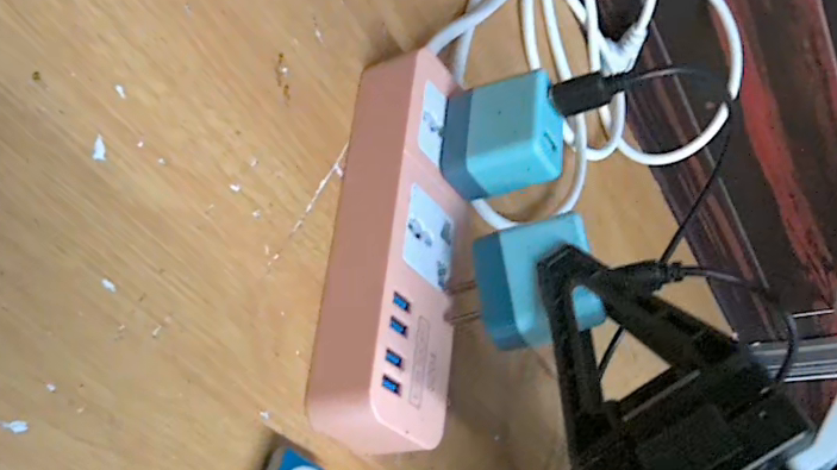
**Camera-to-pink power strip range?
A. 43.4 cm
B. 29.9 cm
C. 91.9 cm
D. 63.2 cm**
B

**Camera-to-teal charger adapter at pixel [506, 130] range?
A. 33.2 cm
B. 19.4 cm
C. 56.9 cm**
A

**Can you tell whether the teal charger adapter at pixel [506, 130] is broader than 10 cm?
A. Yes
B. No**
B

